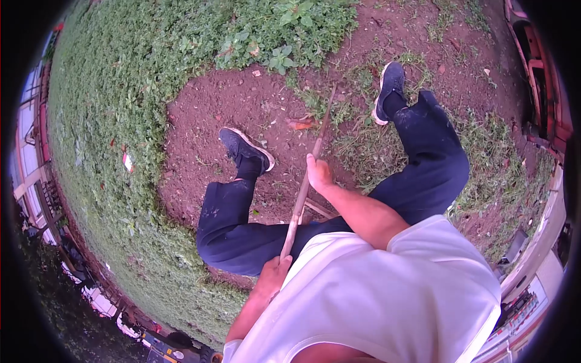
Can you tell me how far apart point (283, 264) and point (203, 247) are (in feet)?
0.721

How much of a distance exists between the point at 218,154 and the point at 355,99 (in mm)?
646

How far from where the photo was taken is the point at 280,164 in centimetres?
80.5

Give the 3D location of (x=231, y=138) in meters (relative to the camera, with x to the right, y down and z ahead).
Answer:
(-0.254, -0.164, 0.696)

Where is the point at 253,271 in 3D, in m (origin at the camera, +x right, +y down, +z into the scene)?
(-0.119, 0.265, 0.478)

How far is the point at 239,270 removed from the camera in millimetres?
467

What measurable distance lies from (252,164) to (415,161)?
0.549 m

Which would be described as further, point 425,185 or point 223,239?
point 223,239

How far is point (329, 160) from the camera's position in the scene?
78.1 cm

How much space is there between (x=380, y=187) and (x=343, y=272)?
304 millimetres

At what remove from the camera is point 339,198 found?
45.6 cm

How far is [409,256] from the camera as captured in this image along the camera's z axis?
0.620 feet

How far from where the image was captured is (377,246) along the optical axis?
329mm

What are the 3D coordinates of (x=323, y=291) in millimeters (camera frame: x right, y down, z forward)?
(40, 156, 223)

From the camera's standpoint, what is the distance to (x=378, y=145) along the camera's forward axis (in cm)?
70.7

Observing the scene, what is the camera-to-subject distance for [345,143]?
2.406 feet

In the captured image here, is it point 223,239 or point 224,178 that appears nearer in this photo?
point 223,239

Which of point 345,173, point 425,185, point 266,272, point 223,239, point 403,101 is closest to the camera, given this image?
point 425,185

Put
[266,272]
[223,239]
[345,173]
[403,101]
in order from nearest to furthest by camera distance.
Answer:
1. [266,272]
2. [223,239]
3. [403,101]
4. [345,173]

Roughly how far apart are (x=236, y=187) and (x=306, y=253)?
13.29 inches

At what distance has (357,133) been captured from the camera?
27.83 inches

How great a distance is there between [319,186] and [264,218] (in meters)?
0.511

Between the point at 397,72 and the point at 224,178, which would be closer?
the point at 397,72
